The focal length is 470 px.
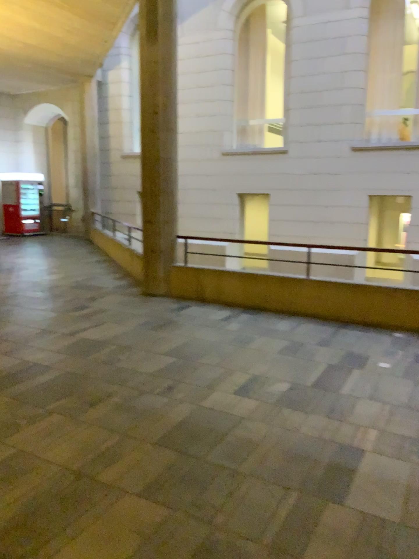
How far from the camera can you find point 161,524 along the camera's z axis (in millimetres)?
2195

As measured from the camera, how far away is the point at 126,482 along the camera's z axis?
2500mm

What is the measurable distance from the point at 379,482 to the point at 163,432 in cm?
132

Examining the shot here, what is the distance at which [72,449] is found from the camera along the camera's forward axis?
2.80m

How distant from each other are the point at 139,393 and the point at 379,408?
1.79m

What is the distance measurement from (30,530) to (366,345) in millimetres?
3706

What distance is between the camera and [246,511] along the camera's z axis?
7.53ft

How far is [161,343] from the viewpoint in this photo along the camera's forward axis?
15.7ft

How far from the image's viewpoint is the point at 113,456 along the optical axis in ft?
8.99

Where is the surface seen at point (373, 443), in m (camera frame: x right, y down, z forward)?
(1.04, 1.07, 2.94)

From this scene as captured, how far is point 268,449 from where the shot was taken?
2.85m

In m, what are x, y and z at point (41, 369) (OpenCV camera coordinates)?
(-1.44, 0.82, 4.02)

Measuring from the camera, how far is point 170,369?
4.11 m

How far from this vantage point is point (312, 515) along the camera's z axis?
89.3 inches

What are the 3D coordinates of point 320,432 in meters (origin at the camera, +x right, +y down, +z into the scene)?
(0.74, 1.04, 3.07)

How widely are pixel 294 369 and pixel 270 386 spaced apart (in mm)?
470
